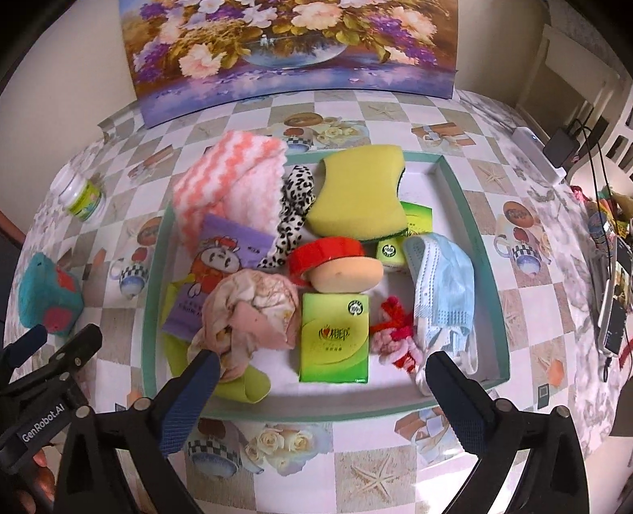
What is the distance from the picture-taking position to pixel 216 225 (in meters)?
0.19

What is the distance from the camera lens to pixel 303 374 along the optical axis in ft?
0.50

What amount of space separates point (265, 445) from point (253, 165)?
8.76 inches

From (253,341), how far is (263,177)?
12.7 cm

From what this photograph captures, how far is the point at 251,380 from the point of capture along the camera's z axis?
0.16m

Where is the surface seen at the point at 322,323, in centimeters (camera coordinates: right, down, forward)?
(0.4, 4.6, 16.6)

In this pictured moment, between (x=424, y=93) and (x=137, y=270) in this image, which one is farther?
(x=424, y=93)

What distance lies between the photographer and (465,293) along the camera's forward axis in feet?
0.53

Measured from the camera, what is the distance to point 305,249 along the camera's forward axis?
162 mm

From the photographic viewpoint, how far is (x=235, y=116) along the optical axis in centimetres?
33.6

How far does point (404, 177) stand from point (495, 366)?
0.21 m

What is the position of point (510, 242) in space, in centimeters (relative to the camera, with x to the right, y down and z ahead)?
(21.8, -2.2, 21.6)

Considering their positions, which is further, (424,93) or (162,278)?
(424,93)

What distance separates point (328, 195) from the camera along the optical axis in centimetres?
19.9

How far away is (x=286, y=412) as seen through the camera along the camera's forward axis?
6.27 inches

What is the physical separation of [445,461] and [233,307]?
21.2 centimetres

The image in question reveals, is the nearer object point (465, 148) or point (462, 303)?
point (462, 303)
